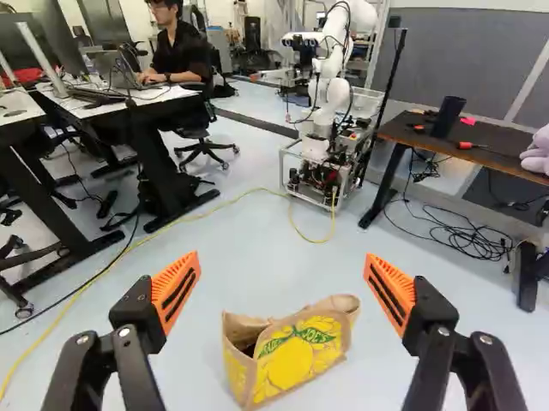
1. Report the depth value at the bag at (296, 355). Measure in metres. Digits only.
0.734
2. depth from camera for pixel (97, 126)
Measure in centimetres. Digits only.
92.6
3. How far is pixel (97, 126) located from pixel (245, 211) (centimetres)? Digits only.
92.1
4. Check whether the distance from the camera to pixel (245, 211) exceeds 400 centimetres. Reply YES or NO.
NO.
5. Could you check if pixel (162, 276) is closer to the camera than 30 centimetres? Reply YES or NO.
YES.
